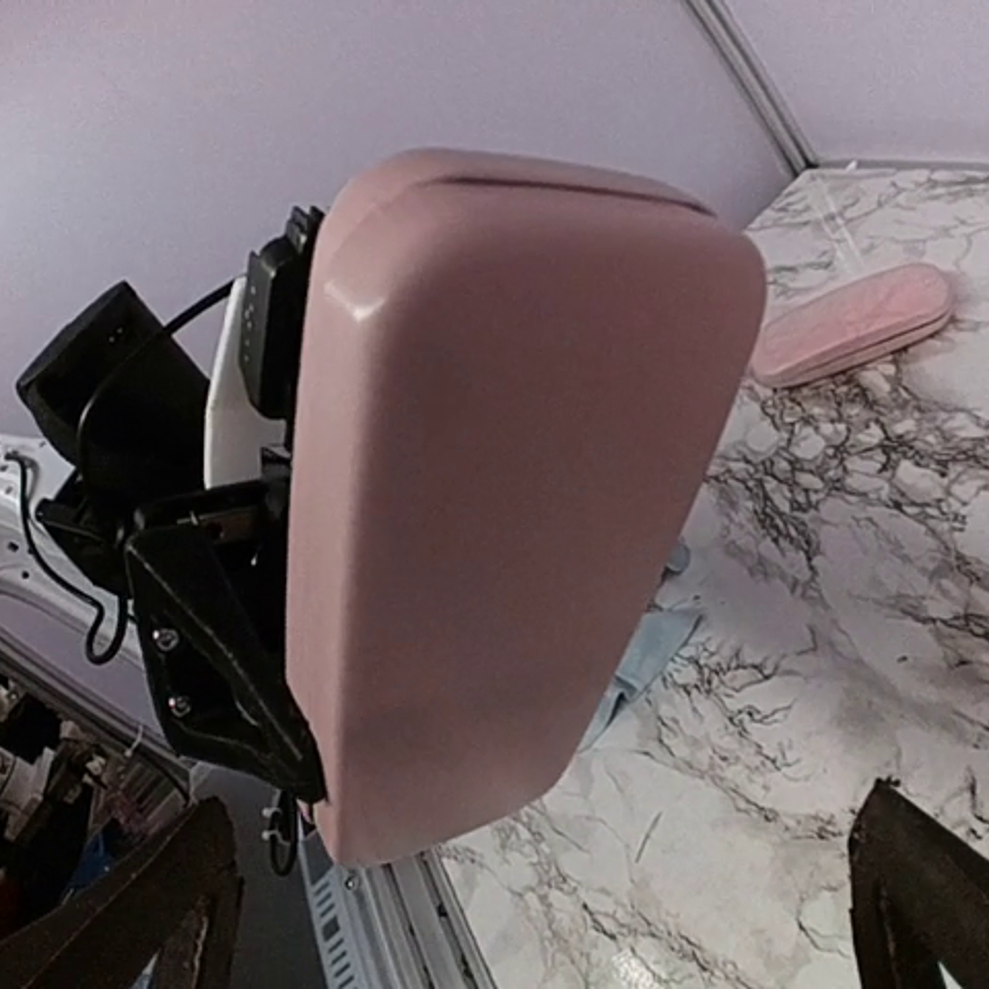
Query: How far forward of the tool tip is the pink oblong case @ (x=872, y=318), along the tool axis, in inches? Reply in plain English.
Result: It's 15.2 inches.
Query: How should I move, left or right, to get my gripper in line with the pink oblong case @ (x=872, y=318)? Reply in plain English.
Result: Right, no doubt.
Query: Is the light blue cloth @ (x=662, y=633) less than 31 inches from the gripper's fingertips?
Result: Yes
